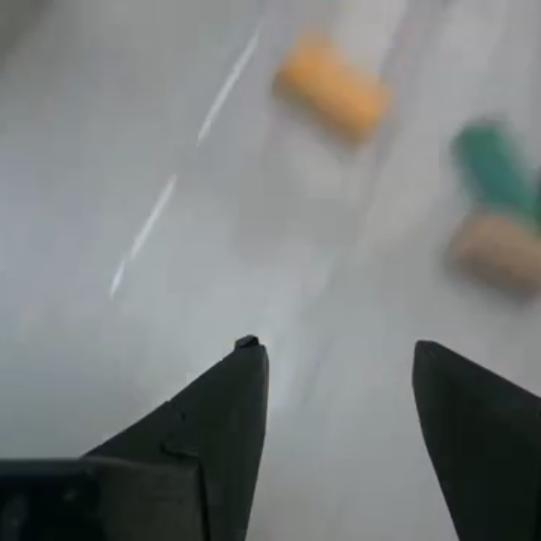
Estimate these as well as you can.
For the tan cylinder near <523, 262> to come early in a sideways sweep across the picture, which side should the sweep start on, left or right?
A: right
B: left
A
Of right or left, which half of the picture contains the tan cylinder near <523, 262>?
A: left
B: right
B
